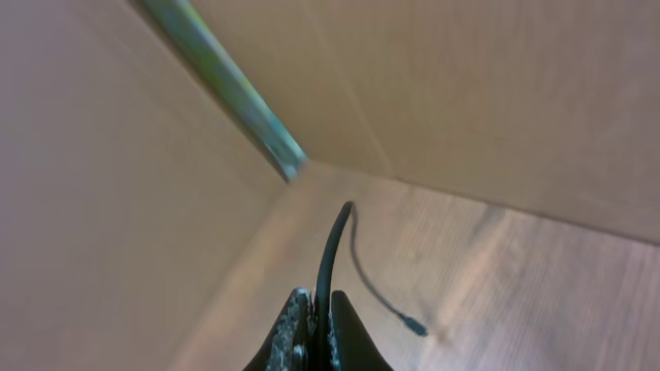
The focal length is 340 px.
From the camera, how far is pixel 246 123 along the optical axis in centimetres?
60.1

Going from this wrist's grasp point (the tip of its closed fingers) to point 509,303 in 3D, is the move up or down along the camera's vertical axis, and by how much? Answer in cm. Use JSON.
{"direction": "down", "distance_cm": 11.3}

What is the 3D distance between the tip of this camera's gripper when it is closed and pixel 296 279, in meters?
0.487

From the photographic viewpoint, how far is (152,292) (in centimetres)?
52.9

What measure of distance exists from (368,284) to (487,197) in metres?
0.216

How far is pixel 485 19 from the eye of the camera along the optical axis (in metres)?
0.264

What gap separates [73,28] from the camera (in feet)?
1.279

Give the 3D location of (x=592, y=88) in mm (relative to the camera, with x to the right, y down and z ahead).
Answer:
(213, -77, 265)

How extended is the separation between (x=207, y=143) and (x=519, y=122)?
0.446m

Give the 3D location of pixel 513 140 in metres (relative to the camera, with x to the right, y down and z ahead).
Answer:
(0.202, -0.047, 0.361)

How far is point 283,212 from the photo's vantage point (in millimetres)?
663

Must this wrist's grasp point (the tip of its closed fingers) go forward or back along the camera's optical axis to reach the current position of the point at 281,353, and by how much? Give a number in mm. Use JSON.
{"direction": "back", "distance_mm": 35}

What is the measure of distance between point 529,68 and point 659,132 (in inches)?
4.46

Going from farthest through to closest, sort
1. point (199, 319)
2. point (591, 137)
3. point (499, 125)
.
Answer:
point (199, 319)
point (499, 125)
point (591, 137)

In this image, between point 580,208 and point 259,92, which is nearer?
point 580,208

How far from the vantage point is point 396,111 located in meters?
0.424

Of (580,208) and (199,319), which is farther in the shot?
(199,319)

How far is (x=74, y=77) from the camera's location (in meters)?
0.399

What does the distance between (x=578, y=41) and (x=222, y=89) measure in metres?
0.475

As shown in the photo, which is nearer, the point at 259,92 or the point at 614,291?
the point at 614,291

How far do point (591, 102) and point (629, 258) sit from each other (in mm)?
229

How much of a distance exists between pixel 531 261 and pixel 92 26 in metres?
0.620

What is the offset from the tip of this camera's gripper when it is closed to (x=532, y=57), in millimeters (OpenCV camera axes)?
(167, -138, 175)

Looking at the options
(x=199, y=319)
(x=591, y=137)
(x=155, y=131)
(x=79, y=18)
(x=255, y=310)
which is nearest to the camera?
(x=591, y=137)

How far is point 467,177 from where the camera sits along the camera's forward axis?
1.532 ft

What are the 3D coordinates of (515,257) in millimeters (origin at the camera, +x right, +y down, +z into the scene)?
(247, 96, 437)

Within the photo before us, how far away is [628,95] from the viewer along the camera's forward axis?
0.840 feet
